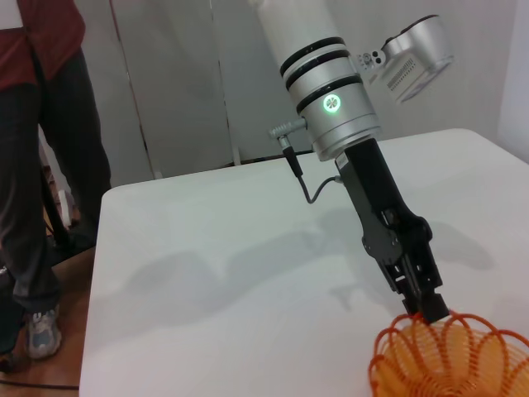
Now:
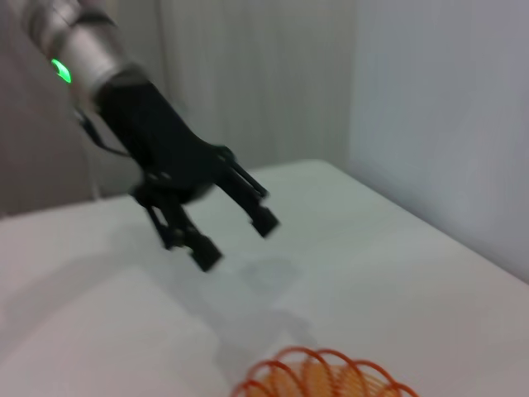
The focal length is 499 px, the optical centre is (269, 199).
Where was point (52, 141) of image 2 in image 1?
[201, 107]
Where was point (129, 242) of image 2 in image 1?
[276, 202]
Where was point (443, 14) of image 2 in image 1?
out of view
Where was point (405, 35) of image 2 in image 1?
out of view
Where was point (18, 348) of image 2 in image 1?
[188, 284]
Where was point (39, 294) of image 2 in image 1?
[203, 241]
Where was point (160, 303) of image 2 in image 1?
[305, 258]
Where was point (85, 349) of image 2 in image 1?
[242, 291]
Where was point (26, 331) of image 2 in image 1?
[194, 271]
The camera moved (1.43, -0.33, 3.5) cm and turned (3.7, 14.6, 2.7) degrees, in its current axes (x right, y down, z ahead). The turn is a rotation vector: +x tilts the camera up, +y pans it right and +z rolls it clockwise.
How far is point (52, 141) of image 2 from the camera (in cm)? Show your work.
Same point in image 1: (201, 107)
Lens distortion: small
Corrected for the turn = (201, 107) rotated by (-3.7, -14.6, -2.7) degrees = (61, 141)
Disparity in x = 61 − 52 = 9 px, too small to triangulate
Depth ≈ 188.5 cm
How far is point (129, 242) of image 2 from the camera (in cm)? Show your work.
Same point in image 1: (276, 202)
Lens distortion: small
Corrected for the turn = (276, 202) rotated by (-3.7, -14.6, -2.7) degrees = (147, 238)
Disparity in x = 147 − 129 = 18 px
Pixels from centre = 147 − 269 = -122 px
Depth = (focal length × move right − pixels from centre × move ahead) ÷ disparity = (499 × 1.43 − (-122) × 3.5) ÷ 18 = (713.57 − (-427)) ÷ 18 = 1140.57 ÷ 18 = 63.4 cm
